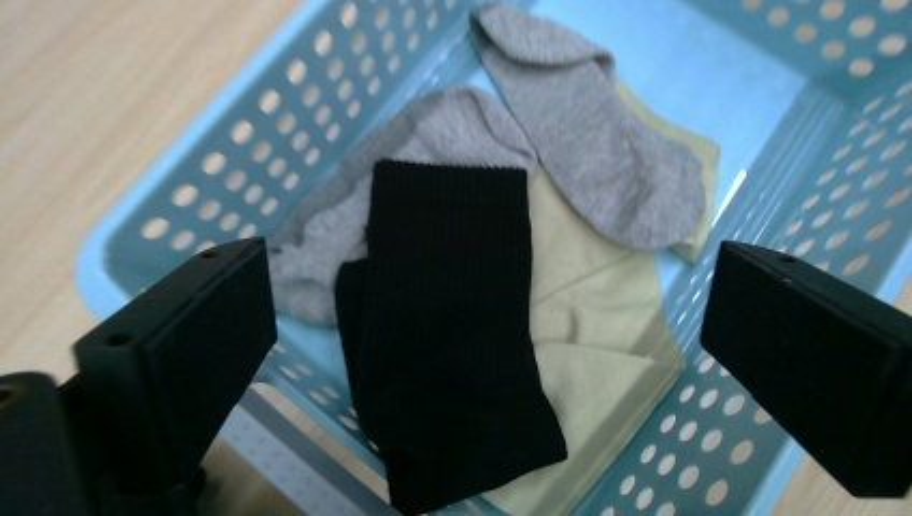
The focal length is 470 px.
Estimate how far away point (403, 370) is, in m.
0.185
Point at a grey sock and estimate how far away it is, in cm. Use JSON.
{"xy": [586, 130], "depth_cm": 22.0}
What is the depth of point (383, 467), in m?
0.159
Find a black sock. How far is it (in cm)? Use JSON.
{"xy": [452, 323], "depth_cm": 19.3}
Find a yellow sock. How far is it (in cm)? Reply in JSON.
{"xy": [590, 312], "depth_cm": 21.5}
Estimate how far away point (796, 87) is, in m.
0.245
